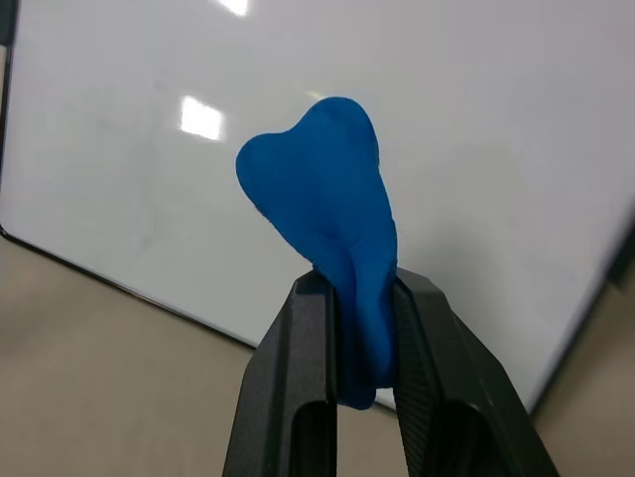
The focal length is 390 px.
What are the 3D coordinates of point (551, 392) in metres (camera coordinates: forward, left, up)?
(0.189, -0.117, -0.075)

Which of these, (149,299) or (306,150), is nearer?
(306,150)

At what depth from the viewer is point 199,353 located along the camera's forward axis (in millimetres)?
203

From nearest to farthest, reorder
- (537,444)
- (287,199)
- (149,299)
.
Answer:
(537,444) → (287,199) → (149,299)

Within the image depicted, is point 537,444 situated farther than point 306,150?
No

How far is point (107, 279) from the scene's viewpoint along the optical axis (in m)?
0.23

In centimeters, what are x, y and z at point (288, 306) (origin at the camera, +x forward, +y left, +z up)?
(7.1, 0.4, -1.2)

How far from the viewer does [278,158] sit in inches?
3.80

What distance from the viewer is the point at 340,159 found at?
0.09 m

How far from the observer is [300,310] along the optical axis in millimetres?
69

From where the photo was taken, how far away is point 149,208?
0.744ft

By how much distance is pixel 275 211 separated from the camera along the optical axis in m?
0.09

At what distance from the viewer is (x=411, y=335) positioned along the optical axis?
6.9cm

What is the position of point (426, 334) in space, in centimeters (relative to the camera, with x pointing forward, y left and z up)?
(6.6, -1.9, -1.6)

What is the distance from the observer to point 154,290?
22.8 centimetres

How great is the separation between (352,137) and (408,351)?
0.05 metres

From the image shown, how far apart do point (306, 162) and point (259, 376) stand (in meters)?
0.05

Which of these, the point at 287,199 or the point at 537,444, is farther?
the point at 287,199

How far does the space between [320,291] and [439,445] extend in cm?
3.2

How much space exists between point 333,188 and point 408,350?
1.60 inches

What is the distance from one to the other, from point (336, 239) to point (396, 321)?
0.02 meters

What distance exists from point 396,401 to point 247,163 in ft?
0.21

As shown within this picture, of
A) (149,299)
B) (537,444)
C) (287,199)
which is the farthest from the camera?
(149,299)
